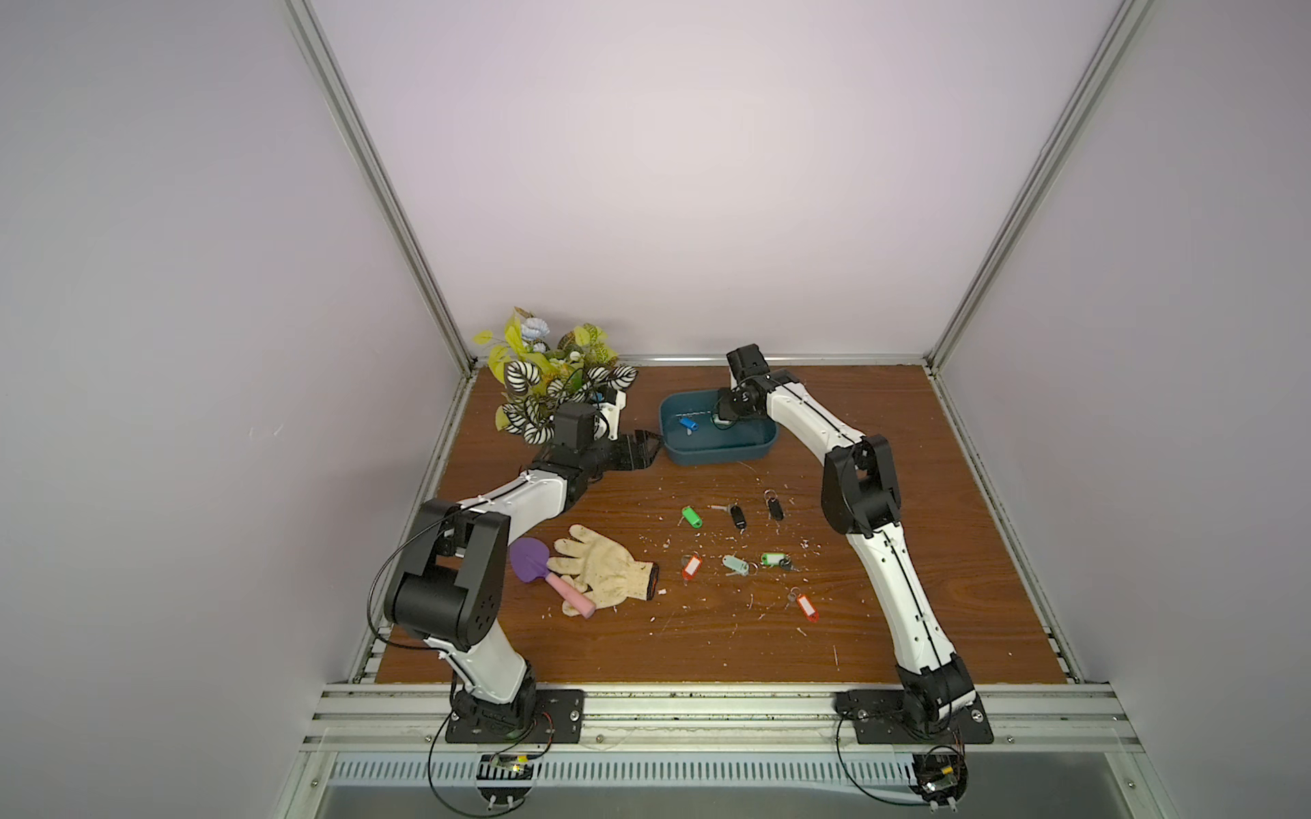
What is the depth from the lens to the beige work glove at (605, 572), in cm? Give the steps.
Edges: (591, 600), (619, 544)
Real size ≈ 10.8 cm
Size in the image = √((619 − 591)² + (600 − 544)²) = 63 px
Focal length ≈ 490 px
Distance = focal length × real size ÷ size in the image = 490 × 10.8 ÷ 63 = 84.0 cm
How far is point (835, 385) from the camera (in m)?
1.196
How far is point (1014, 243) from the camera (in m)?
0.980
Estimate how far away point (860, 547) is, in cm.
69.6
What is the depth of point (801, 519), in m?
0.972
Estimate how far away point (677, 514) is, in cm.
97.3
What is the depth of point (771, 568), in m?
0.902
